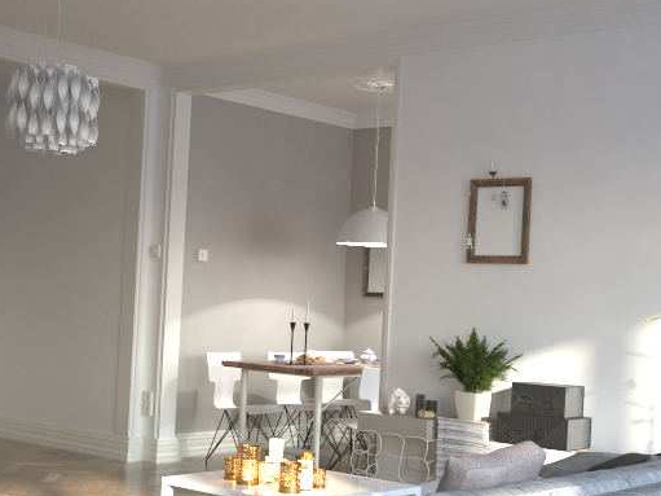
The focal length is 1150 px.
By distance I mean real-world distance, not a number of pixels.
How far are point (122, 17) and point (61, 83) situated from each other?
245 cm

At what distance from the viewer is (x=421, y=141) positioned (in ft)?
22.0

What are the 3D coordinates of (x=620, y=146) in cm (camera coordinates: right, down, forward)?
(149, -52, 586)

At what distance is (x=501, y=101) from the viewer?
6.36 m

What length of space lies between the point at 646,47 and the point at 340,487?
9.57 ft

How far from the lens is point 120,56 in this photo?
788 cm

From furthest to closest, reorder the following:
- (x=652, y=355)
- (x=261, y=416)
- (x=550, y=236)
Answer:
1. (x=261, y=416)
2. (x=550, y=236)
3. (x=652, y=355)

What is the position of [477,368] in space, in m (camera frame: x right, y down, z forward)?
(0.78, 0.64, 6.05)

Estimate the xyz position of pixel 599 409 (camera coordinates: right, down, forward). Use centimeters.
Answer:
(138, 83, 583)

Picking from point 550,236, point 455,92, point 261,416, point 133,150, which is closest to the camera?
point 550,236

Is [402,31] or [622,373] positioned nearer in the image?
[622,373]

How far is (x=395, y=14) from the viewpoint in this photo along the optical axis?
637 centimetres

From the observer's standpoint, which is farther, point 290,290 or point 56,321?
point 290,290

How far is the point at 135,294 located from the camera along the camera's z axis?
8.10 m

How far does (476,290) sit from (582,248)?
70cm

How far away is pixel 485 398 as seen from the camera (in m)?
6.08

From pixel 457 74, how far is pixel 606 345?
1.80 metres

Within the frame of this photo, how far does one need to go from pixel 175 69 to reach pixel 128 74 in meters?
0.32

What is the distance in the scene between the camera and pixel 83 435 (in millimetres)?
8357

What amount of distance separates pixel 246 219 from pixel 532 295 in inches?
130

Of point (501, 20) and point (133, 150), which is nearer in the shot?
point (501, 20)

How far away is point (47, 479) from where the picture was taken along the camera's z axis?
23.4 ft

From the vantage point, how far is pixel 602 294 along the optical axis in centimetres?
587
